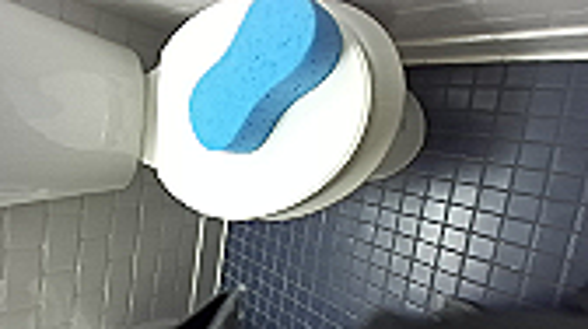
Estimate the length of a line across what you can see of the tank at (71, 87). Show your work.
Physical size ~ 33.4 cm
Edges: (71, 29), (71, 194)
Size in the image = 194 - 29 = 165 px
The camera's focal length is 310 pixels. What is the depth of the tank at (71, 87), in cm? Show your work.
Depth = focal length * physical size / size in the image = 310 * 33.4 / 165 = 62.8 cm
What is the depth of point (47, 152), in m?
0.567
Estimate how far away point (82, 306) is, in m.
0.848
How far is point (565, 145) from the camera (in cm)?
56.5
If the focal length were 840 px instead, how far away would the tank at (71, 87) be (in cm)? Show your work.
Depth = focal length * physical size / size in the image = 840 * 33.4 / 165 = 170.0 cm
